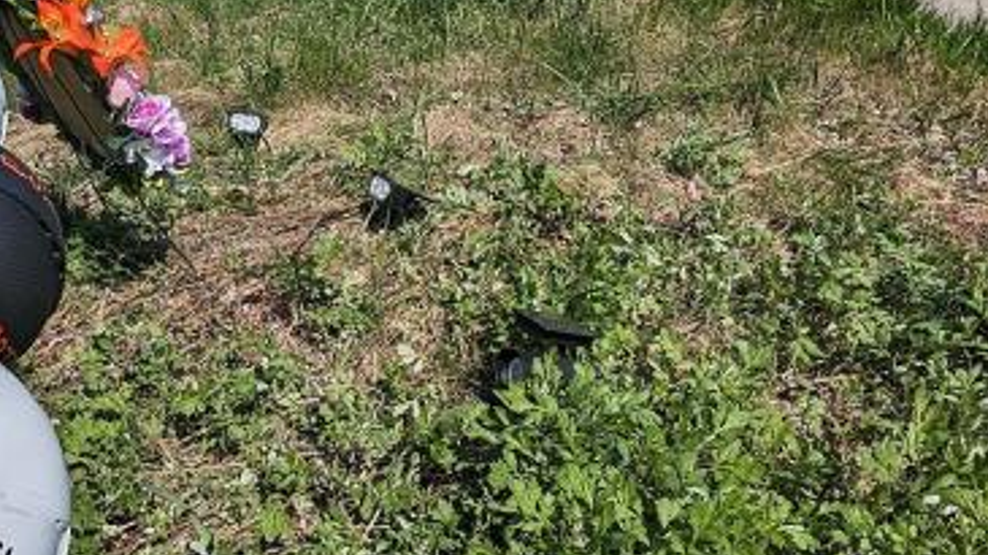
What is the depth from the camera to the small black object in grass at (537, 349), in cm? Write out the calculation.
Opposite edges: (483, 393), (596, 332)
True span across the line of sight ≈ 40.9 cm
Span in pixels = sqrt((596 - 483)^2 + (393 - 332)^2) = 128 px
Focal length ≈ 960 px
Distance = focal length * true span / span in pixels = 960 * 40.9 / 128 = 306.8 cm
